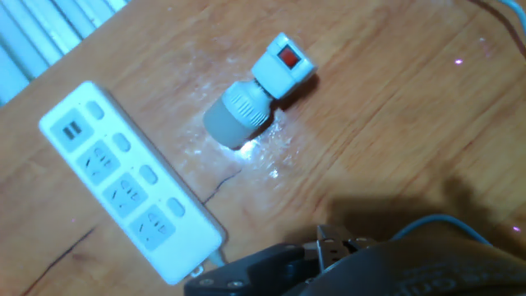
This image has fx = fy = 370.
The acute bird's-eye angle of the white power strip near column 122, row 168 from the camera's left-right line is 50°.
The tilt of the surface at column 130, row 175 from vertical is 88°.
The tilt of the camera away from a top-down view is 3°.
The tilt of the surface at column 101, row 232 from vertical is 90°.
